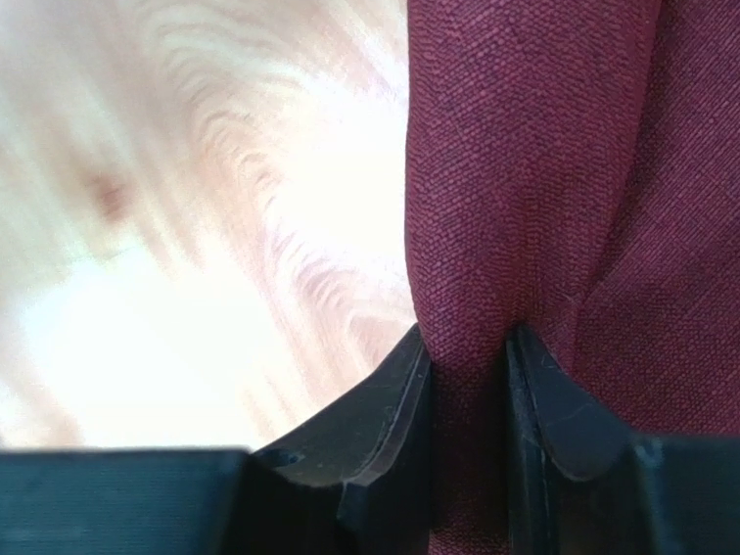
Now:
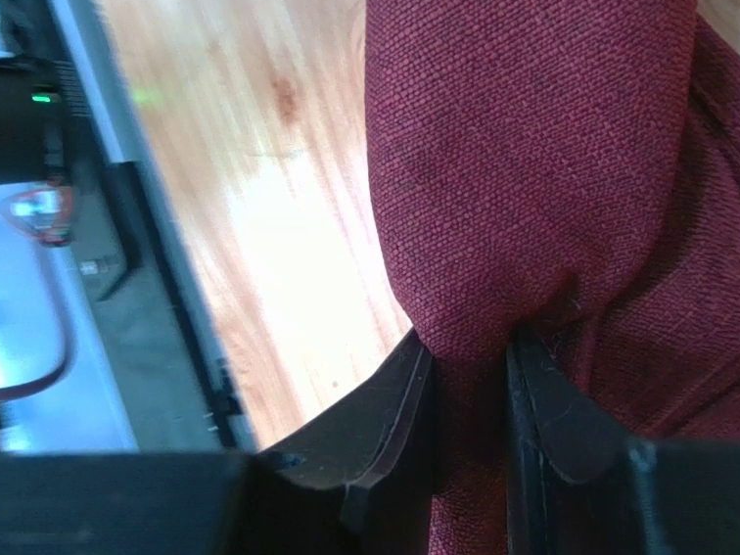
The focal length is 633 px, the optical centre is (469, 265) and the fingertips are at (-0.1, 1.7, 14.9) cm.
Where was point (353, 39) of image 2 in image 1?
[195, 128]
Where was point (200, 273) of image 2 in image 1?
out of view
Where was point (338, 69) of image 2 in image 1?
[178, 159]
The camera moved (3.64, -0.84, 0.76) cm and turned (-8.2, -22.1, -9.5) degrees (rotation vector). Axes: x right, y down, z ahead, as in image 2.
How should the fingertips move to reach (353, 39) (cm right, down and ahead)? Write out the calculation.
Same point in image 1: (195, 128)
Lens distortion: small
Corrected for the turn = (195, 128) rotated by (8.2, 22.1, 9.5) degrees = (480, 21)
Shift in x = 480 − 353 = 127 px
Pixels from centre = 480 − 469 = 11 px
Depth = (focal length × move right − pixels from centre × move ahead) / shift = (633 × 3.64 − 11 × 0.76) / 127 = (2304.12 − 8.36) / 127 = 2295.76 / 127 = 18.1 cm
Right of the camera = (x − centre x) × depth / focal length = (353 − 469) × 18.1 / 633 = -3.3 cm
Down from the camera = (y − centre y) × depth / focal length = (39 − 265) × 18.1 / 633 = -6.5 cm
Offset = (right, down, depth) − fingertips = (-3.3, -6.5, 18.1) − (-0.1, 1.7, 14.9) = (-3.2, -8.2, 3.2) cm
Is that point where the fingertips would close? no
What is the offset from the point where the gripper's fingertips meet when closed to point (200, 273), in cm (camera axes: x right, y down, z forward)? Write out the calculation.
Same point in image 1: out of view, so can't triangulate
Depth ≈ 28.9 cm
Right of the camera = (x − centre x) × depth / focal length = (200 − 469) × 28.9 / 633 = -12.3 cm
Down from the camera = (y − centre y) × depth / focal length = (273 − 265) × 28.9 / 633 = 0.4 cm
Offset = (right, down, depth) − fingertips = (-12.3, 0.4, 28.9) − (-0.1, 1.7, 14.9) = (-12.2, -1.3, 14.0) cm
Is that point where the fingertips would close? no
